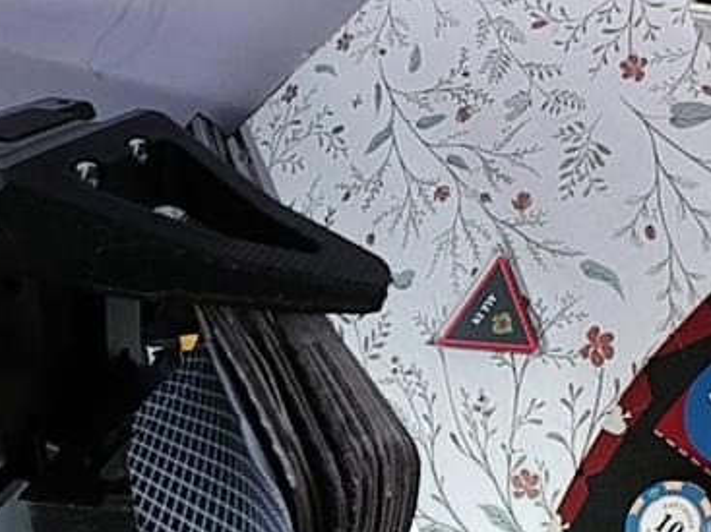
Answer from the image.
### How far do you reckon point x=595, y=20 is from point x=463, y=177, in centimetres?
13.3 centimetres.

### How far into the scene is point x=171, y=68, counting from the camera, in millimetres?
576 millimetres.

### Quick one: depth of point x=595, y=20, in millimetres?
378 millimetres.

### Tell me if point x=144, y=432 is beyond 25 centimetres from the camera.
Nope.

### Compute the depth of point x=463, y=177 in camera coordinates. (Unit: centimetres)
40.4 centimetres.

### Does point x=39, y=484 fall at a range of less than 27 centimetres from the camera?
Yep.

